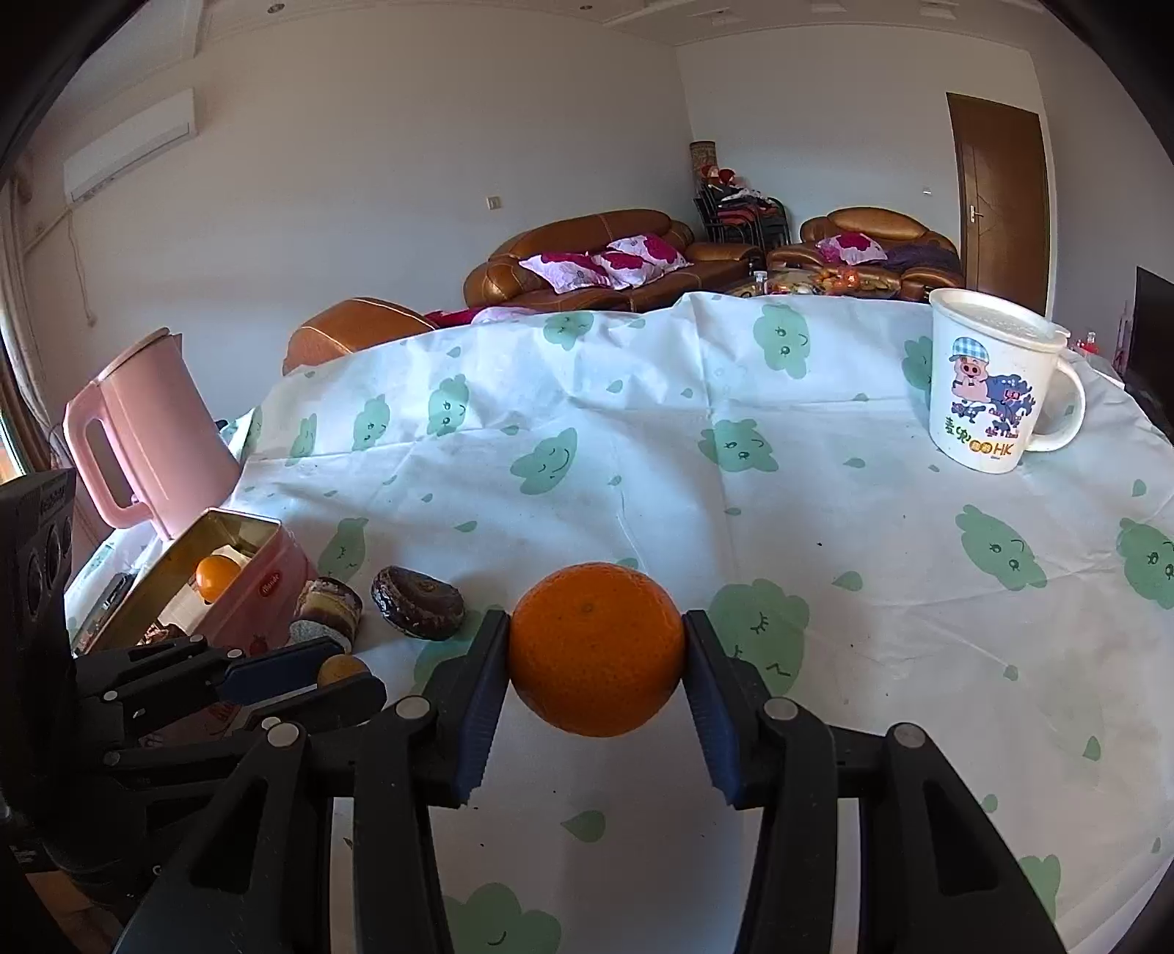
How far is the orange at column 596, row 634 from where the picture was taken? Approximately 10.1 cm.
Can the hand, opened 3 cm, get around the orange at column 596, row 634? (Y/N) N.
